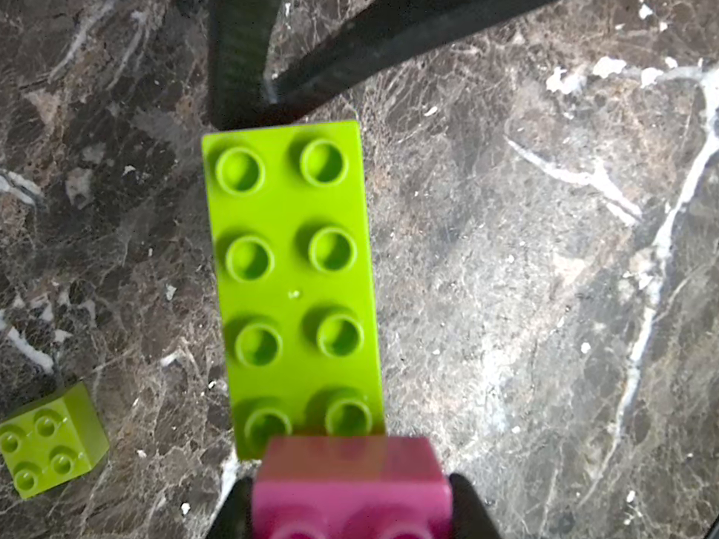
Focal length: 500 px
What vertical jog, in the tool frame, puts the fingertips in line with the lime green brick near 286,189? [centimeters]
The gripper should go 4.7 cm up.
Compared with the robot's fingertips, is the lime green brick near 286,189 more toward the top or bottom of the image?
The lime green brick near 286,189 is closer to the top edge than the robot's fingertips.
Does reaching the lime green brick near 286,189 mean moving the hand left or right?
It's left for the lime green brick near 286,189.
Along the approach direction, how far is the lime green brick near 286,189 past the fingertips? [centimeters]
Approx. 2.9 cm.
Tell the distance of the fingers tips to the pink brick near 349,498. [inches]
The pink brick near 349,498 is 1.0 in away.
